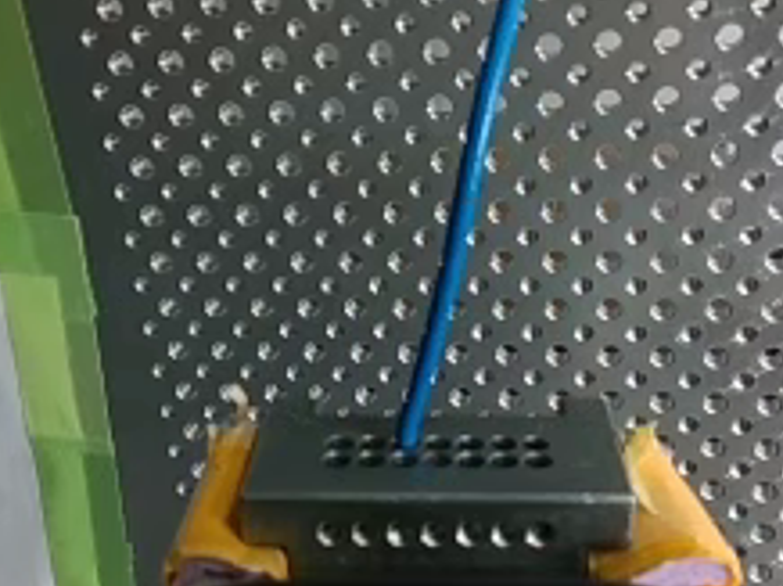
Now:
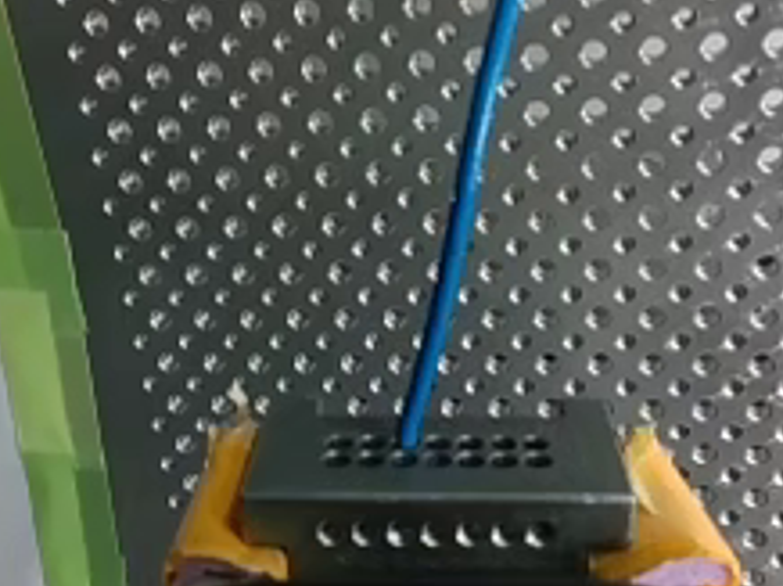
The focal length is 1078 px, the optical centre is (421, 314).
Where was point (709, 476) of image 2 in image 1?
[718, 469]
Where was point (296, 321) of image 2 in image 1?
[306, 310]
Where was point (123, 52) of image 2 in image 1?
[137, 37]
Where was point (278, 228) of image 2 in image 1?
[290, 216]
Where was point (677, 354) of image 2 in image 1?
[688, 346]
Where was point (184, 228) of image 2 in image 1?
[196, 215]
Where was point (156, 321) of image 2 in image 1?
[166, 308]
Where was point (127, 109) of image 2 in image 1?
[139, 95]
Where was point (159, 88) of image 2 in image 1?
[172, 73]
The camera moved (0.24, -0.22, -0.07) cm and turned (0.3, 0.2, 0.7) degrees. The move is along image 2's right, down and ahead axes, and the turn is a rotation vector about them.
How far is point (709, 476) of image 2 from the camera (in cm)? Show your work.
In image 1: (718, 469)
Lens distortion: small
With the camera's turn undone = (718, 469) rotated by (-0.3, -0.2, -0.7) degrees = (716, 471)
Disparity in x = 716 - 709 = 7 px, too small to triangulate
Depth by eye: about 43.5 cm
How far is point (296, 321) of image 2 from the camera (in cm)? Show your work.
In image 1: (306, 310)
Lens distortion: small
With the camera's turn undone = (306, 310) rotated by (-0.3, -0.2, -0.7) degrees = (302, 317)
Disparity in x = 302 - 296 = 6 px, too small to triangulate
Depth by eye: about 44.0 cm
